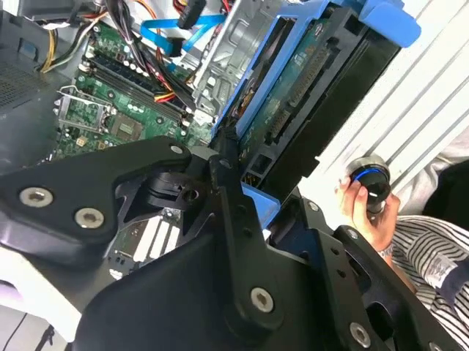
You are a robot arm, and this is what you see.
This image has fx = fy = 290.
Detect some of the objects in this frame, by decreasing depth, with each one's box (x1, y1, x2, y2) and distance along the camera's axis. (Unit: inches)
- green circuit board: [56, 75, 211, 158], 16.9 in
- blue plastic clip: [141, 15, 226, 53], 11.2 in
- blue plastic clip: [242, 183, 281, 229], 4.8 in
- green circuit board: [240, 20, 328, 164], 4.4 in
- blue plastic clip: [331, 0, 421, 48], 3.6 in

